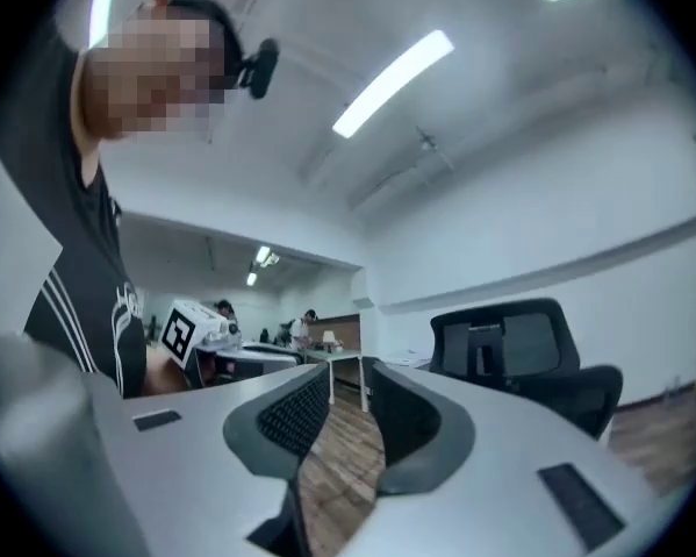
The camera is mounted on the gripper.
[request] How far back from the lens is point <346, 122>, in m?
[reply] 1.268 meters.
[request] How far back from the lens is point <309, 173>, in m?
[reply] 2.333 meters.
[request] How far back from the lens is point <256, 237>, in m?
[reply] 1.918 meters.
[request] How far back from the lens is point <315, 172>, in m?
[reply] 2.199 meters.
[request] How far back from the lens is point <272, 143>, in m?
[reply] 1.906 meters.
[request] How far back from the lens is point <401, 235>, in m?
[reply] 2.448 meters.
